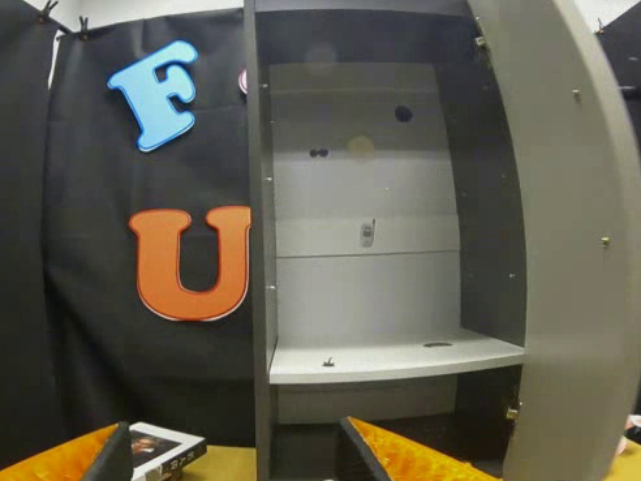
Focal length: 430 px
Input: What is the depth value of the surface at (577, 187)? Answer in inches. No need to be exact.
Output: 16
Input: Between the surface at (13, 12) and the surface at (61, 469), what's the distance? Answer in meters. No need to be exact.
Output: 1.25
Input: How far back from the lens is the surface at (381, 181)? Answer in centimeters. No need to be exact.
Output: 76
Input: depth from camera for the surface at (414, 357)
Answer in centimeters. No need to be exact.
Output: 53
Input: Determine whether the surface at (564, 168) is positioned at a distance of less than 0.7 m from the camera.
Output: yes
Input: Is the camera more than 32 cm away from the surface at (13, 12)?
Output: yes
